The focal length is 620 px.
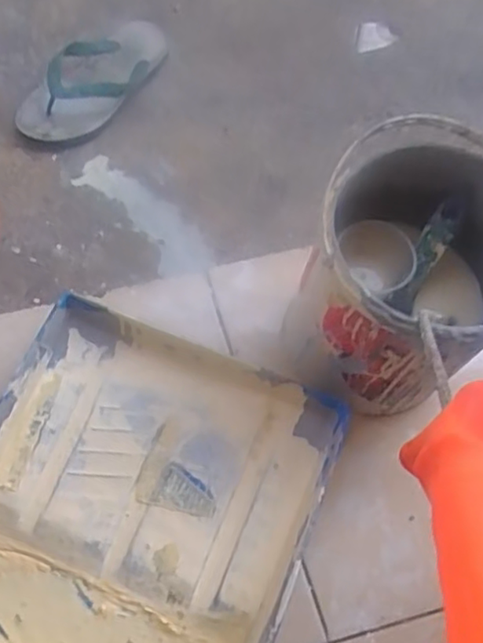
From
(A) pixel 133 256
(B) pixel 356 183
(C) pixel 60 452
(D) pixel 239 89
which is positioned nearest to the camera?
(C) pixel 60 452

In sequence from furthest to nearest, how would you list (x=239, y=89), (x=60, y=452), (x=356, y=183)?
(x=239, y=89), (x=356, y=183), (x=60, y=452)

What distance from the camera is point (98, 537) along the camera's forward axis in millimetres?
511

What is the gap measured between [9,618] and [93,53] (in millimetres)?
710

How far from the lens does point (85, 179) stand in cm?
80.4

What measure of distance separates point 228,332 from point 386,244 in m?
0.181

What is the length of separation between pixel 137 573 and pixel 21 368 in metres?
0.208

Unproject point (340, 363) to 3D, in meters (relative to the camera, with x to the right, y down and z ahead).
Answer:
(0.087, 0.041, 0.570)

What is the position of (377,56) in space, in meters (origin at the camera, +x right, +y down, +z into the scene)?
(0.191, -0.379, 0.997)

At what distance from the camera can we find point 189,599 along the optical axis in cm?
50.3

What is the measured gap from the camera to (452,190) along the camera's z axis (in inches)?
22.63

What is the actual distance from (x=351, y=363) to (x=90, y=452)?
24.7cm

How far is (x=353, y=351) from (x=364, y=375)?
0.104 ft

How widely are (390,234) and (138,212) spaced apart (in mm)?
335

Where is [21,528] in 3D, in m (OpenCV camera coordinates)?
(-0.195, 0.184, 0.511)

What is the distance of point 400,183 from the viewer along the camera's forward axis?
1.960ft

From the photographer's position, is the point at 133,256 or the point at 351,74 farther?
the point at 351,74

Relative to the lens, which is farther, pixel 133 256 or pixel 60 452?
pixel 133 256

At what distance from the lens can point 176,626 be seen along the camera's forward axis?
0.500 m

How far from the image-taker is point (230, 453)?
54.7 centimetres

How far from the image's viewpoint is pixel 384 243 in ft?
1.959

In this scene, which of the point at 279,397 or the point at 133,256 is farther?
the point at 133,256

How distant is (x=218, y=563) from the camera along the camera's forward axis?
1.677 ft
